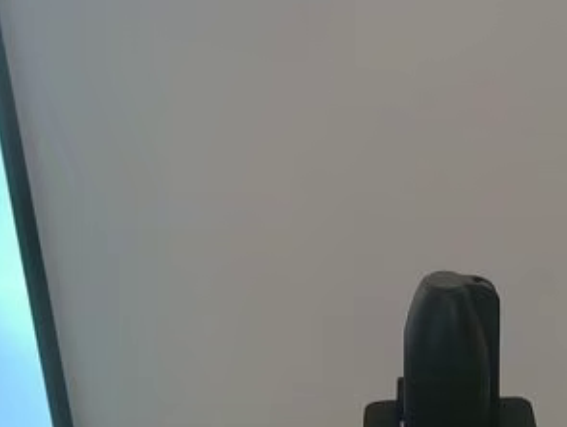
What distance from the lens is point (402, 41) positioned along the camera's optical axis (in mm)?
534

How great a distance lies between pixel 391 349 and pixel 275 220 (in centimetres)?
14.9

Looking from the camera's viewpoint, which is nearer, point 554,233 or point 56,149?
point 554,233

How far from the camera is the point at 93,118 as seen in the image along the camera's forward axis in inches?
31.49

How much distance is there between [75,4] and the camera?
0.785 meters

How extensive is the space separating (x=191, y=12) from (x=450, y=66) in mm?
262

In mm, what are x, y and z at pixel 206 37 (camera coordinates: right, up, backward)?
(-61, 146, -670)

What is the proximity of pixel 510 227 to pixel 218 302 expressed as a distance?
1.037 ft

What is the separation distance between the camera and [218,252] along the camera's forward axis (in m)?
0.703

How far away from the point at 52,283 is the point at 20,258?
0.044m

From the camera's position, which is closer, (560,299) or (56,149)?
(560,299)

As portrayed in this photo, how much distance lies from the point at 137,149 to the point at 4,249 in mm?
240

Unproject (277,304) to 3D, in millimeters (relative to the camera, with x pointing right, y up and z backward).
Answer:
(-4, -80, -661)

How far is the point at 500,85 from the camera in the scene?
484 mm

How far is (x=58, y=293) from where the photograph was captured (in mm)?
909

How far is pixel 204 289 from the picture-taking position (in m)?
0.727

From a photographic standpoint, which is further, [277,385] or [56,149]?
[56,149]

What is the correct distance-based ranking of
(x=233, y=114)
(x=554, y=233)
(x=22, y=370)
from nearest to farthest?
(x=554, y=233) → (x=233, y=114) → (x=22, y=370)

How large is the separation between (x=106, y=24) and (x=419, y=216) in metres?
0.381

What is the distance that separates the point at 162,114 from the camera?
0.727m

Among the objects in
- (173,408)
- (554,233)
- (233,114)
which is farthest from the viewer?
(173,408)

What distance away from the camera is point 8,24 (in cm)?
87.1

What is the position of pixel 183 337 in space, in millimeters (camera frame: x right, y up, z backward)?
(-96, -123, -761)
